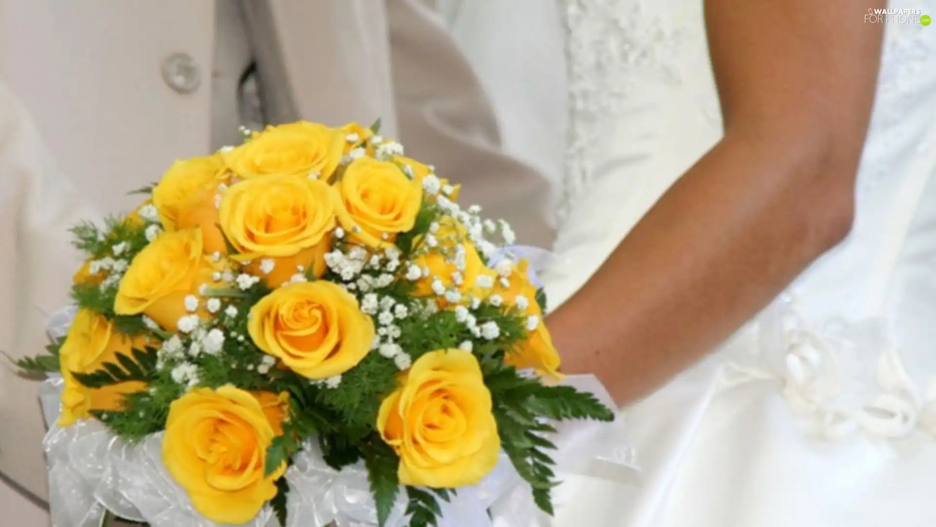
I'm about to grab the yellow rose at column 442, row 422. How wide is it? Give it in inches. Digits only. 2.3
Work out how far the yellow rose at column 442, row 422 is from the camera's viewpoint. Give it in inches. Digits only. 29.1
